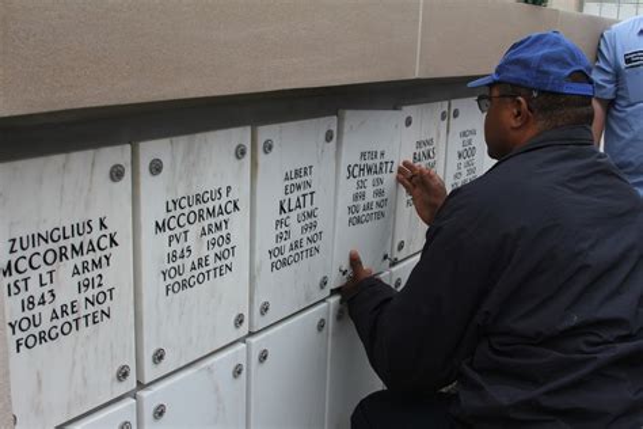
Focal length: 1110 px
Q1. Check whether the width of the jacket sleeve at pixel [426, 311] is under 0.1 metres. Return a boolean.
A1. False

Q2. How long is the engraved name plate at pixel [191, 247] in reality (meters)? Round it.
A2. About 0.4 metres.

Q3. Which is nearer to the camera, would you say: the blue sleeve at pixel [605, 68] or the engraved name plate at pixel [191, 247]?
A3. The engraved name plate.

